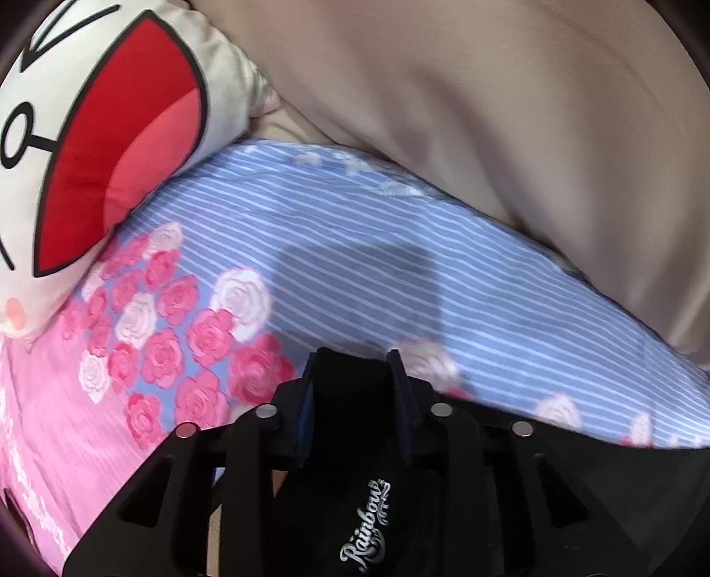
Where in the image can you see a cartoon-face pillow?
(89, 147)

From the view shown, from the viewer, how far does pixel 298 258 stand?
0.151 meters

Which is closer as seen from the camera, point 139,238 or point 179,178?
point 139,238

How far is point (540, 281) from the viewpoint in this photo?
0.481 feet

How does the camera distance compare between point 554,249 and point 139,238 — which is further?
point 139,238

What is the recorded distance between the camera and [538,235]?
0.134 m

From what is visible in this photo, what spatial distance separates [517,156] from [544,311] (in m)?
0.098

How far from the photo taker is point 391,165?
0.563 feet

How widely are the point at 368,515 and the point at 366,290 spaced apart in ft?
0.361

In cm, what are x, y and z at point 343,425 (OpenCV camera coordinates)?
(-0.4, 5.6, 10.1)

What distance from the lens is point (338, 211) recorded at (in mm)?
165

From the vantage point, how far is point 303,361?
12.6cm

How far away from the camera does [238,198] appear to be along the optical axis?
6.75 inches

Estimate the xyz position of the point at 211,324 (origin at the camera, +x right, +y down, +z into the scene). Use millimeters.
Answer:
(-77, 19, 133)

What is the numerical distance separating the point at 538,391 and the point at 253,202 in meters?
0.212

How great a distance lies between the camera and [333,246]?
155 mm

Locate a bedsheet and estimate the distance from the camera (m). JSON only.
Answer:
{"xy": [355, 275], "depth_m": 0.147}

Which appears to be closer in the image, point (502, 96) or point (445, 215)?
point (502, 96)

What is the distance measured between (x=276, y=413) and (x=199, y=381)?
73 mm
